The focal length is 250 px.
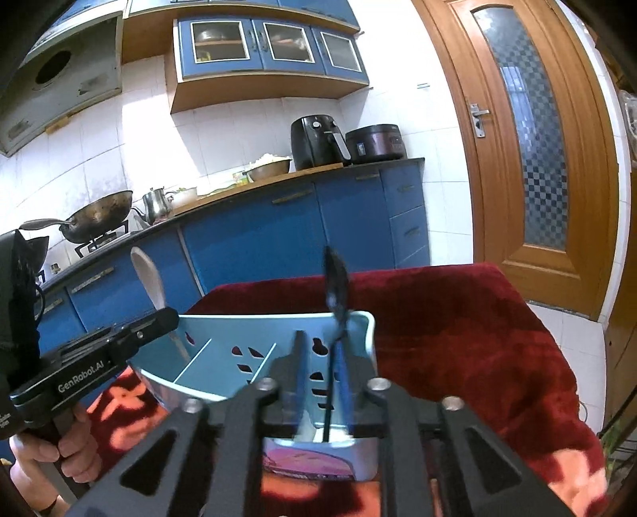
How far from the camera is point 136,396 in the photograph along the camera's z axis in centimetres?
23.3

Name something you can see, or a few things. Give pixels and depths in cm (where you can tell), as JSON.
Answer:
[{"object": "pale spoon", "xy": [150, 279], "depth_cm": 15.3}, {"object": "wok", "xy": [96, 215]}, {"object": "black spoon", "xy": [337, 294], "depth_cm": 12.3}]

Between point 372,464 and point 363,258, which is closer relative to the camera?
point 372,464

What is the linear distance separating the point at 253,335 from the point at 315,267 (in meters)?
0.715

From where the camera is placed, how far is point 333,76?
3.178 ft

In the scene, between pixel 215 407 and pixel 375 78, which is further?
pixel 375 78

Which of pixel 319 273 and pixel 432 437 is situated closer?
pixel 432 437

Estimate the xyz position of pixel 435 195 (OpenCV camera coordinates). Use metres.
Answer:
(0.658, -0.458, 1.221)

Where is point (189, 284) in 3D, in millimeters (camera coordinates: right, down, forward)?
(-356, 23, 606)

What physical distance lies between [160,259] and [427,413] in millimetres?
665

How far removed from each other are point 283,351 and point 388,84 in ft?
5.059

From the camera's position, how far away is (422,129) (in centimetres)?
107.9

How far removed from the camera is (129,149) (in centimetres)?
73.6

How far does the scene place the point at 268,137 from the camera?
3.775ft

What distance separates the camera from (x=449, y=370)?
0.607 ft

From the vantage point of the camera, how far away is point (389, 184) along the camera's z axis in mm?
1051

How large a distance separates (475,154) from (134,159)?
5.301 feet

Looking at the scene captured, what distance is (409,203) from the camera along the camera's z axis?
117.8 cm
